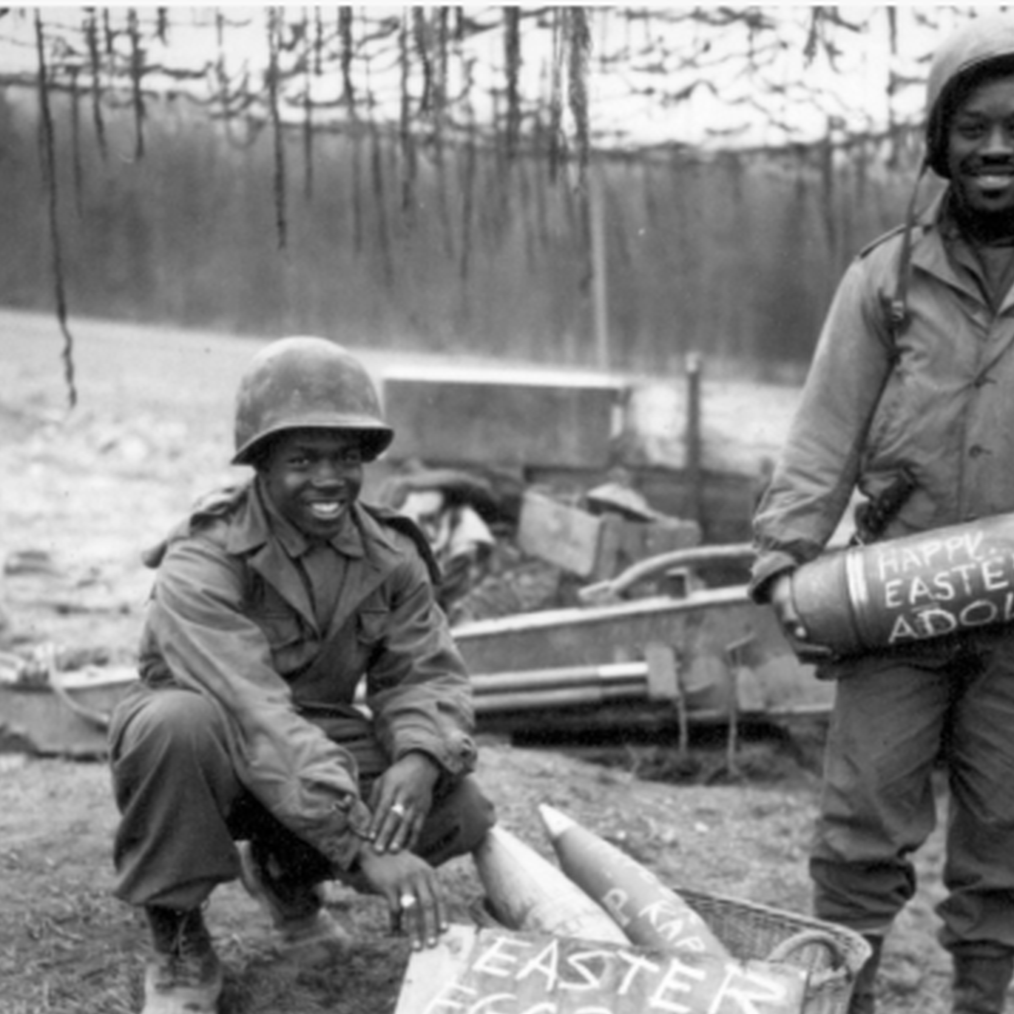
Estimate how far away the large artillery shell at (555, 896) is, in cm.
367.4
